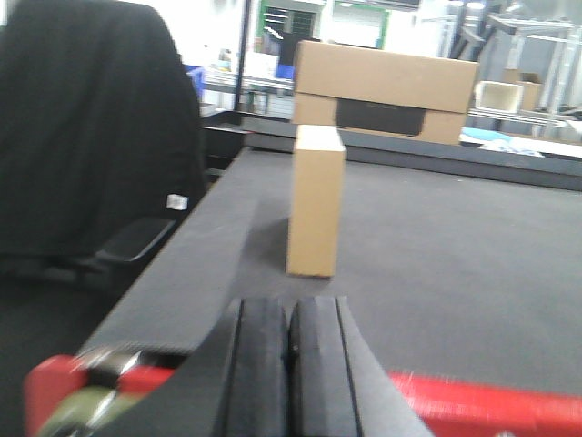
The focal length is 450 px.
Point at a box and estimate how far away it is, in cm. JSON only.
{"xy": [366, 90], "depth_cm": 115.1}
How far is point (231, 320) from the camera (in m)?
0.096
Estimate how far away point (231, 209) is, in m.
0.710
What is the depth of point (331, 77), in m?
1.142
